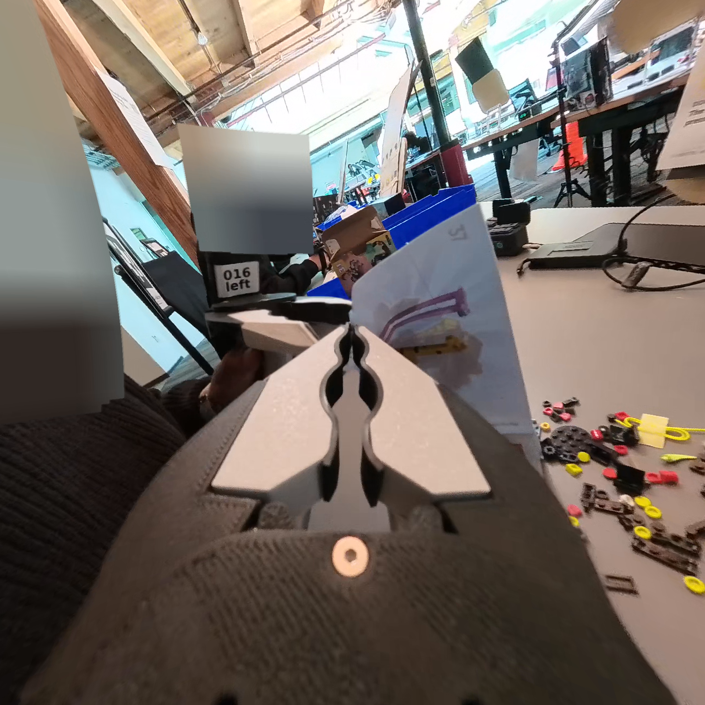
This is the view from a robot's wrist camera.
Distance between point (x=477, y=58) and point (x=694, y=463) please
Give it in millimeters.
Close to 3022 mm.

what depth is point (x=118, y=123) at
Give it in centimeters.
Roughly 147.0 cm.

